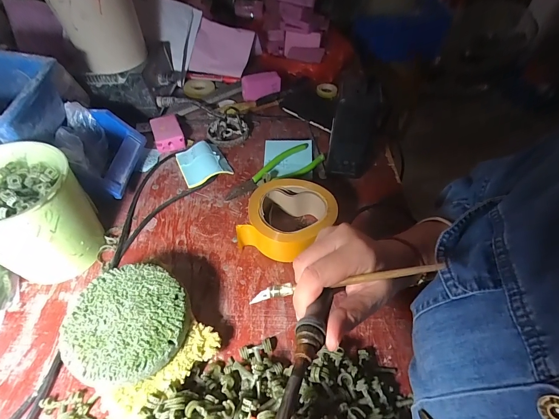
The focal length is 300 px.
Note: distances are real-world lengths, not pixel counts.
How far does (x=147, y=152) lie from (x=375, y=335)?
1.397 feet

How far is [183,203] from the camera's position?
43.1cm

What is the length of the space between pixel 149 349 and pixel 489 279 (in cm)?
26.9

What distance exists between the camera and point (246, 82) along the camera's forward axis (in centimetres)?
55.9

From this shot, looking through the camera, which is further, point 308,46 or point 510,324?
point 308,46

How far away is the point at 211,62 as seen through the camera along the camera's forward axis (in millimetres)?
623

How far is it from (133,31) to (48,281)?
380mm

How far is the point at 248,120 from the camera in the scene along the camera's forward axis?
55.7cm

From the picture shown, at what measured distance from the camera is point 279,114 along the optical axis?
57.1 cm

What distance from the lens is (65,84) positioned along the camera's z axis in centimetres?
43.3

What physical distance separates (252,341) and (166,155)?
0.33 metres

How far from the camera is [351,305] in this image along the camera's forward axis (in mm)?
236

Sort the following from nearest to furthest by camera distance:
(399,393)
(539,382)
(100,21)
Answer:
(539,382) < (399,393) < (100,21)

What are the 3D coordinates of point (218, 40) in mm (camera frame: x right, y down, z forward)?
(-123, -338, 607)

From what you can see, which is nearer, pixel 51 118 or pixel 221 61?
pixel 51 118

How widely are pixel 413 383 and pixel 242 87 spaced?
0.54 meters

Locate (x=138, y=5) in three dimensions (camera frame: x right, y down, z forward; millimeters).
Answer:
(-252, -365, 544)

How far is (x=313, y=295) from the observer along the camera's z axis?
0.769ft

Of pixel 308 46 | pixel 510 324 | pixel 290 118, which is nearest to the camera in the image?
pixel 510 324

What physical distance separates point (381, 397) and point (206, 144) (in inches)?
16.07

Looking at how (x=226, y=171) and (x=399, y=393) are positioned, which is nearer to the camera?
(x=399, y=393)

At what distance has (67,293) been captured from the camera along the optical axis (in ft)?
1.13

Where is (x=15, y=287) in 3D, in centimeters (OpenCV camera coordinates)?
(-29.5, 8.7, 34.0)
